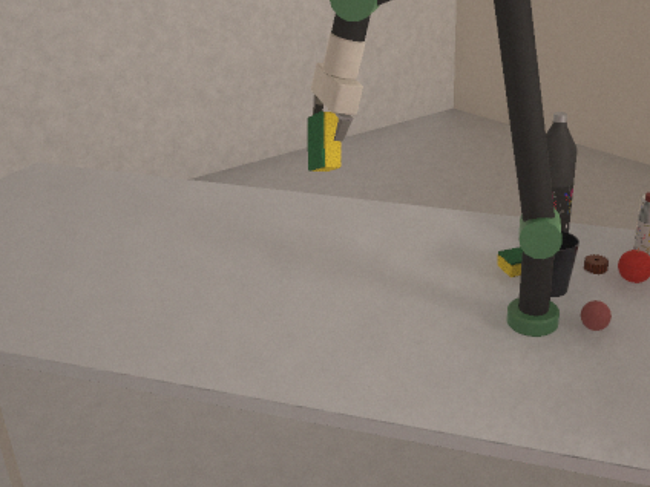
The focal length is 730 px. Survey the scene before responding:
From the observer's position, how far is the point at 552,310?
1336mm

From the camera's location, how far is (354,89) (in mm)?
1207

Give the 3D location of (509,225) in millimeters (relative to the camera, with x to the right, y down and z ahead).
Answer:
(453, -43, 1752)

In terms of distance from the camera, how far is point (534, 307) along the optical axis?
1314mm

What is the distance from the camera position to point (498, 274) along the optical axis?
153.8cm

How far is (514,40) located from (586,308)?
1.708 ft

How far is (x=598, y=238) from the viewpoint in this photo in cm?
166.8

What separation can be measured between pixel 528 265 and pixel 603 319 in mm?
176

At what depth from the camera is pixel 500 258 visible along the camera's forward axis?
1.55m

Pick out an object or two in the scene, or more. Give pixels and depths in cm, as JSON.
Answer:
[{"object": "bottle", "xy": [649, 224], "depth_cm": 152.1}, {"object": "ball", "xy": [595, 316], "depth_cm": 129.5}, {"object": "sponge", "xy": [322, 143], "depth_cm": 127.0}]

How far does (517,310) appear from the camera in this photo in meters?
1.34

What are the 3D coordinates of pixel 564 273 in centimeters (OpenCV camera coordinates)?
(47.8, 6.1, 141.2)

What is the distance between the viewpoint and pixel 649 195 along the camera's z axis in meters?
1.51
